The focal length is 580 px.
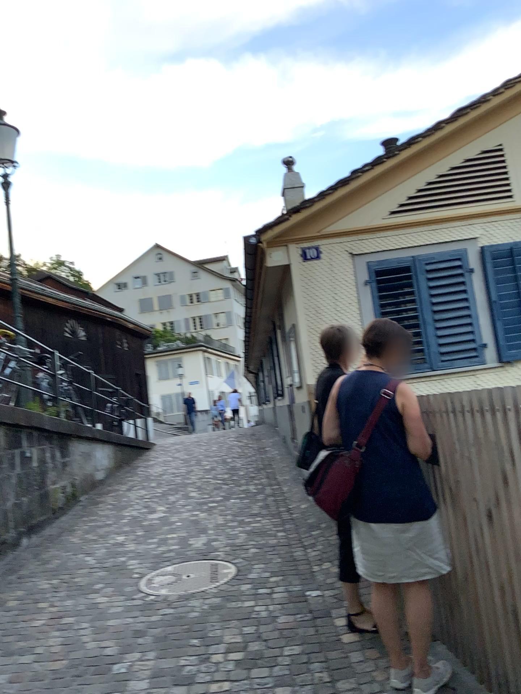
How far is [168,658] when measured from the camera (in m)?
2.98

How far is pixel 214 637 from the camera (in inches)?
125

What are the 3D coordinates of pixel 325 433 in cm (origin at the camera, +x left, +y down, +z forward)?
(-31, 44, 268)

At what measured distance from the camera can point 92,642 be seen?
10.7ft

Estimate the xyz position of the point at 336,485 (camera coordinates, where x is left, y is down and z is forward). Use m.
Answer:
(-0.33, 0.63, 2.49)

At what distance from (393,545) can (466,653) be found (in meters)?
0.55

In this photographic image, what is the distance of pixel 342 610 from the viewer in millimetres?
3363

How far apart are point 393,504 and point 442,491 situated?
214mm

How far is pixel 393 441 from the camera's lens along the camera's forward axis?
250 cm

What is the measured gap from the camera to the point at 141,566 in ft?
14.7

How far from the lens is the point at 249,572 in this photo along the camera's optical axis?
13.8 feet

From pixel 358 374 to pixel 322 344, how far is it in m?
0.52

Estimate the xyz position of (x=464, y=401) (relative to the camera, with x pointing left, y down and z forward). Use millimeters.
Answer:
(-780, 235, 2199)

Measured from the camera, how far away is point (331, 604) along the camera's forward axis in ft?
11.5

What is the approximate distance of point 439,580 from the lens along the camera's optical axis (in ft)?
8.62

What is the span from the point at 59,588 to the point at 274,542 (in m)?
1.73
